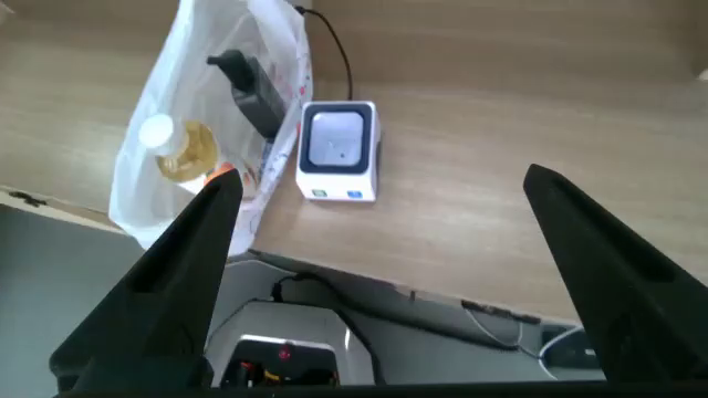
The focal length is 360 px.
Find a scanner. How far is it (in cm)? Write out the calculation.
Location: (336, 149)
Opposite edges: (334, 201), (341, 101)
Span in pixels = sqrt((341 - 334)^2 + (201 - 101)^2) = 100 px
Physical span ≈ 12.3 cm
Distance from the camera = focal length * physical span / span in pixels = 360 * 12.3 / 100 = 44.3 cm
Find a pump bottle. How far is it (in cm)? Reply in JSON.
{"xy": [253, 90], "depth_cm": 43.8}
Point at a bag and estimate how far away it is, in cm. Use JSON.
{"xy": [181, 66], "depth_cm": 42.5}
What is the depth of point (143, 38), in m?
0.634
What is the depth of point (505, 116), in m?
0.482
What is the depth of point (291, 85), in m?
0.520
